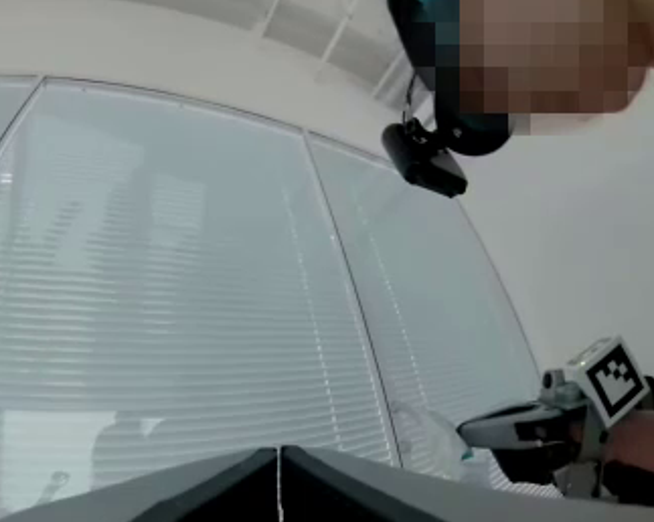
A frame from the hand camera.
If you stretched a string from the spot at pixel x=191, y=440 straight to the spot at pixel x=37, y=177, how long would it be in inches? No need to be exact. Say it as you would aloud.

thirty-one inches

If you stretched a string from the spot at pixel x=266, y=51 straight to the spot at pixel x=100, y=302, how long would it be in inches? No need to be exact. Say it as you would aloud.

seventy-six inches

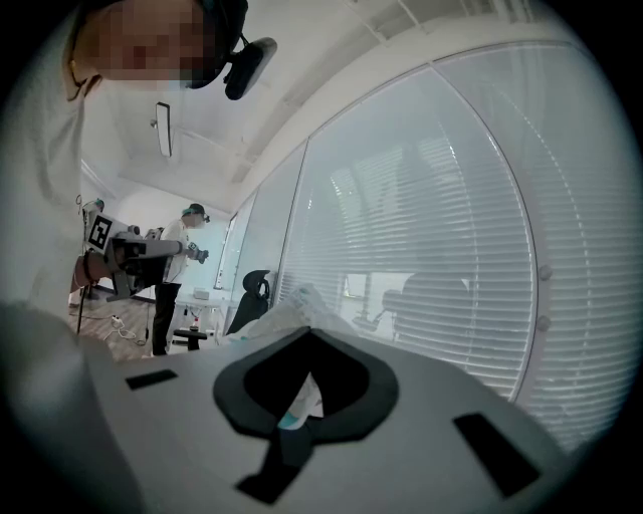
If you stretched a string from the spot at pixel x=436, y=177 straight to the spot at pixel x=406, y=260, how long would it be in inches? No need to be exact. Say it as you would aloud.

twelve inches

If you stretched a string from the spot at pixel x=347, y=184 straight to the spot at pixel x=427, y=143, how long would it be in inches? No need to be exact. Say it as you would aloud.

sixteen inches

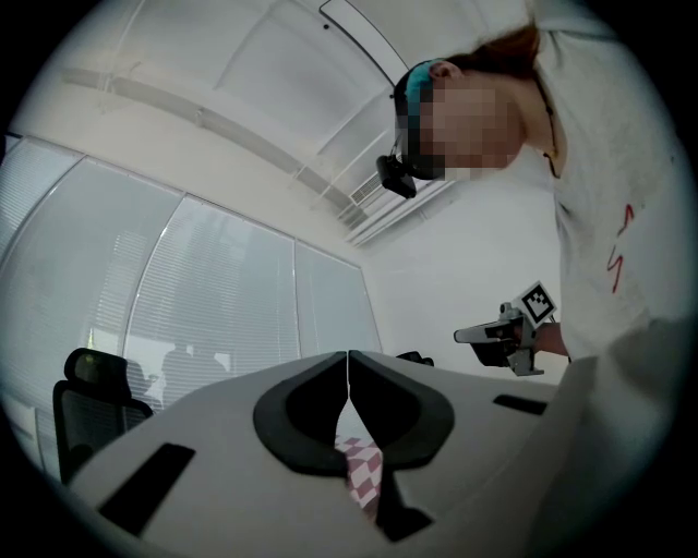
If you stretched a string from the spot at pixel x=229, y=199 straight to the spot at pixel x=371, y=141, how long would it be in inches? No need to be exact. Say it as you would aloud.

seventy-three inches

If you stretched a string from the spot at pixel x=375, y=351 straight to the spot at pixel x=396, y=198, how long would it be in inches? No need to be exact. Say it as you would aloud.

seventy-seven inches

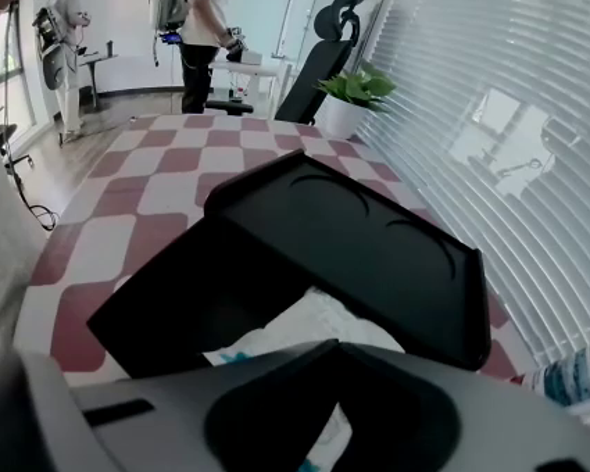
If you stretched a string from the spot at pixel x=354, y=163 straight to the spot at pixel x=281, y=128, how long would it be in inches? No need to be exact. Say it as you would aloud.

eight inches

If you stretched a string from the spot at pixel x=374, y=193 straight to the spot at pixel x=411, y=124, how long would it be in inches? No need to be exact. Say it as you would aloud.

fifteen inches

